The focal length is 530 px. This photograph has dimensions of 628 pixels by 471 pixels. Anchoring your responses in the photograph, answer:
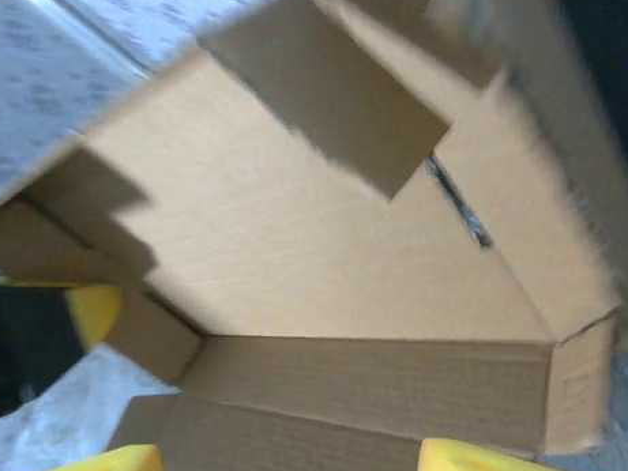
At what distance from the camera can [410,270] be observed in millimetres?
180

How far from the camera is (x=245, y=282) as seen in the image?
24.0 cm

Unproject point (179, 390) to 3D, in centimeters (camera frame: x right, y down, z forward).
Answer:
(-8.1, 9.3, 31.0)

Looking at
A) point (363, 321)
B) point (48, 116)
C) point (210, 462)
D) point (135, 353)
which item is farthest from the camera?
point (48, 116)

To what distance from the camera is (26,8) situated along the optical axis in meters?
0.715

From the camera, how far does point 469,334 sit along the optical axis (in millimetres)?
197

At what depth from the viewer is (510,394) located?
180 mm

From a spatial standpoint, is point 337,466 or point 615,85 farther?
point 615,85

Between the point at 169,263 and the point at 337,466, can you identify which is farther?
the point at 169,263

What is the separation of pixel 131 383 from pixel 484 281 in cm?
46.0

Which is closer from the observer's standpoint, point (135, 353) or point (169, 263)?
point (169, 263)

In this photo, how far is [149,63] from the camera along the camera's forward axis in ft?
2.645

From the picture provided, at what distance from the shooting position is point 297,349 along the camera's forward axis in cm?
26.1

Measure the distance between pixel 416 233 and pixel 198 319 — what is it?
178 millimetres

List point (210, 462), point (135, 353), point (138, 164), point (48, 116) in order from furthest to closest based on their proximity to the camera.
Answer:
point (48, 116) > point (135, 353) > point (210, 462) > point (138, 164)

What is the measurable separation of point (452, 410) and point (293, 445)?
0.074 meters

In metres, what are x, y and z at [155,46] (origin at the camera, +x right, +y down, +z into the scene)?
(-0.231, -0.274, 0.777)

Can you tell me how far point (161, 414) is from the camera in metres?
0.302

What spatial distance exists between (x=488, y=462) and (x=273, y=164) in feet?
0.362

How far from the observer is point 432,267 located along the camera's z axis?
17.3 cm

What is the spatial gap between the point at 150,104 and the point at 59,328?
146mm

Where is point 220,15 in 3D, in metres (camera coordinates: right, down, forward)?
(-0.118, -0.274, 0.671)

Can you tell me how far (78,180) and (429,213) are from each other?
0.494ft
